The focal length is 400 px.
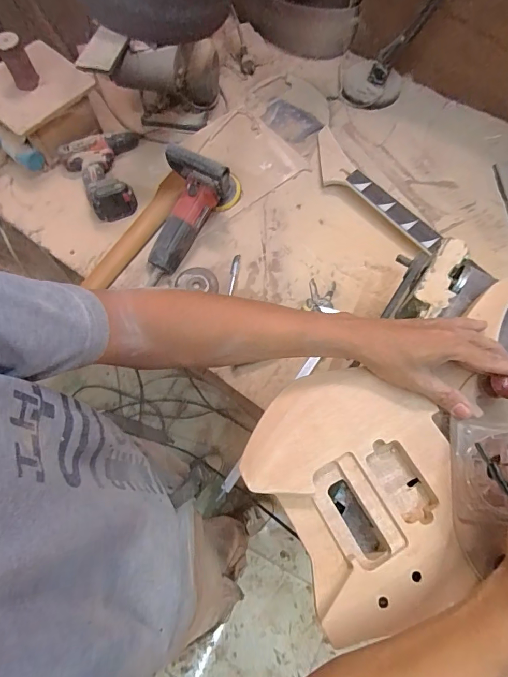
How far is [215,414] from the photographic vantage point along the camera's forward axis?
1.395 metres

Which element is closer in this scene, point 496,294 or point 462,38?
point 496,294

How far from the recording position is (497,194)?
0.857 meters

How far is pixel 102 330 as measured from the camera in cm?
32.7

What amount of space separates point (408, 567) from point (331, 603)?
3.11 inches

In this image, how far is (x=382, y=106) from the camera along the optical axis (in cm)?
94.8

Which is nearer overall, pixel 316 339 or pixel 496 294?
pixel 316 339

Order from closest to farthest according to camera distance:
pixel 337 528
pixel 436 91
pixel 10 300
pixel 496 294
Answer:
pixel 10 300 → pixel 337 528 → pixel 496 294 → pixel 436 91

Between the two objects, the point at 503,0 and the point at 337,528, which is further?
the point at 503,0

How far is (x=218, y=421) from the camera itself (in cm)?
138.4

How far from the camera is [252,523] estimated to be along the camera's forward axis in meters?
1.237

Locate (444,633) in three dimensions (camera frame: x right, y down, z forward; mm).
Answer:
(134, 209, 286)

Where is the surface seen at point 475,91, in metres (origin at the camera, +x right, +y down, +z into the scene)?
(0.507, -0.566, 0.909)

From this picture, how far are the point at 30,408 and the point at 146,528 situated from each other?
0.611 feet

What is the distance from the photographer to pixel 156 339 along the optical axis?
14.47 inches

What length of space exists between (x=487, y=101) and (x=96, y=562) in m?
1.145

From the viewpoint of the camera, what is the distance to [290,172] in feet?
2.930

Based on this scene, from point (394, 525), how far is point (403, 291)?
30.0 cm

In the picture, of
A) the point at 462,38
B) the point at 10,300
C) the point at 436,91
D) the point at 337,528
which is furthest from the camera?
the point at 436,91

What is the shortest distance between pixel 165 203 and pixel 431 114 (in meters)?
0.669

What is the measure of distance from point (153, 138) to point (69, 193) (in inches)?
9.37

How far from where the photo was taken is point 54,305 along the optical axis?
302 millimetres

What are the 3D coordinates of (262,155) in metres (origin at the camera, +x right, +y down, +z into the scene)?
(0.019, -0.418, 0.898)
